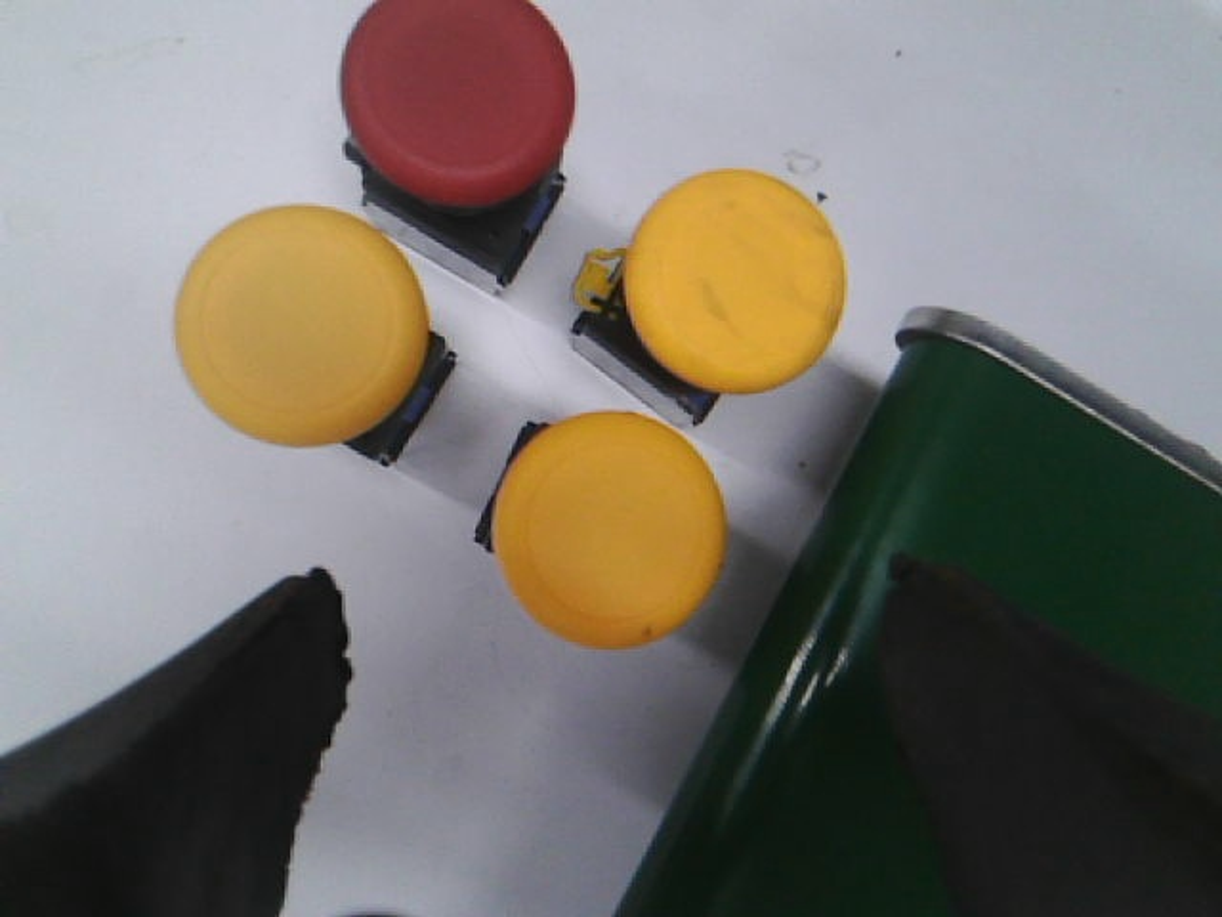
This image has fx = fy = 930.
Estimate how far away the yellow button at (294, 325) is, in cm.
14.1
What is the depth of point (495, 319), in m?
0.227
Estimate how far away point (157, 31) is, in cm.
22.1
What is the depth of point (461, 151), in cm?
15.2
